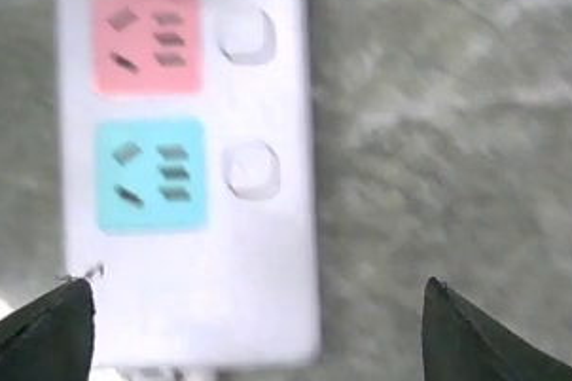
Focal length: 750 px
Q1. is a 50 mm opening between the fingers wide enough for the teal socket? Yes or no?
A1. yes

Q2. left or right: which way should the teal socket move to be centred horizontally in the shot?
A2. right

